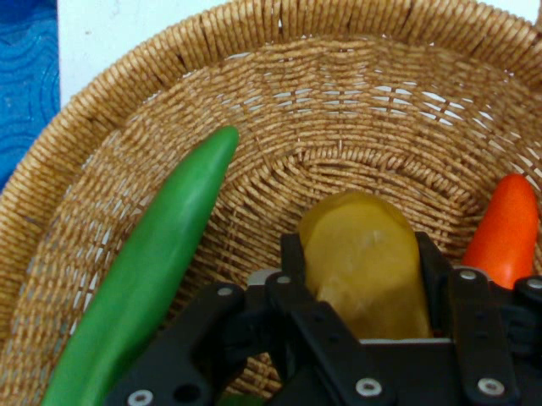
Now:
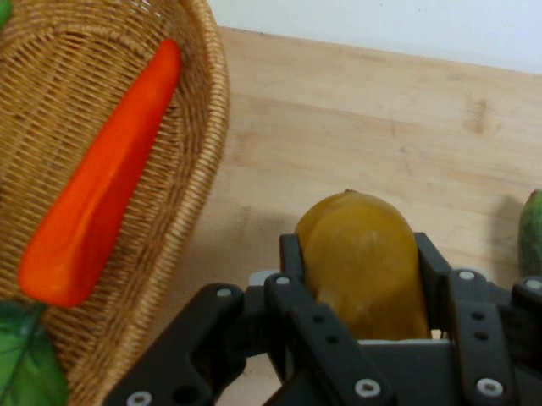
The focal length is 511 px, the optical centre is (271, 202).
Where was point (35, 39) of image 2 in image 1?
[271, 175]
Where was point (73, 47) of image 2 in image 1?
[332, 186]
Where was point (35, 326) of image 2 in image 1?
out of view
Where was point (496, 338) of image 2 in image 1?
on the gripper
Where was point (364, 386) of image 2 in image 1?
on the gripper
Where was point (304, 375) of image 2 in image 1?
on the gripper
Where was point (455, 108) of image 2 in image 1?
out of view
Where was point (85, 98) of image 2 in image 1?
hidden
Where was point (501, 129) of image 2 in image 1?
out of view
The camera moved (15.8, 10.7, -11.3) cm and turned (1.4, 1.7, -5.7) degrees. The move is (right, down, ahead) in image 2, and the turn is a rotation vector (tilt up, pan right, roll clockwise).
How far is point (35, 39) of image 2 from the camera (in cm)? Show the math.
Match in image 1: (271, 175)
Lens distortion: small
With the camera's turn undone = (271, 175) rotated by (-1.4, -1.7, 5.7) degrees = (258, 187)
Parallax in x = 258 − 35 = 223 px
Pixels from centre = 258 − 271 = -13 px
Depth = (focal length × move right − pixels from centre × move ahead) ÷ parallax = (511 × 15.8 − (-13) × (-11.3)) ÷ 223 = (8073.8 − 146.9) ÷ 223 = 7926.9 ÷ 223 = 35.5 cm
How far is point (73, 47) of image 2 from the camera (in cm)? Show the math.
Match in image 1: (332, 186)
Lens distortion: small
With the camera's turn undone = (332, 186) rotated by (-1.4, -1.7, 5.7) degrees = (317, 204)
Parallax in x = 317 − 73 = 244 px
Pixels from centre = 317 − 271 = 46 px
Depth = (focal length × move right − pixels from centre × move ahead) ÷ parallax = (511 × 15.8 − 46 × (-11.3)) ÷ 244 = (8073.8 − (-519.8)) ÷ 244 = 8593.6 ÷ 244 = 35.2 cm
